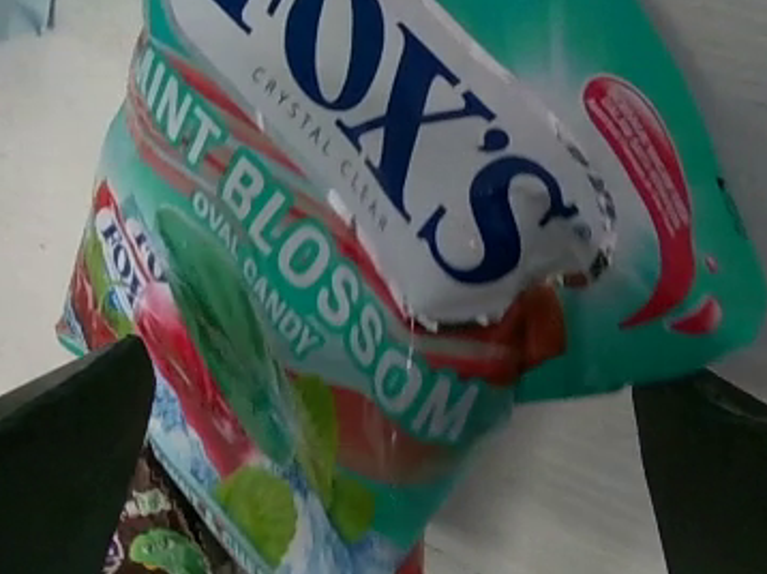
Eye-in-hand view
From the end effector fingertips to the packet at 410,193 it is 1.7 inches.
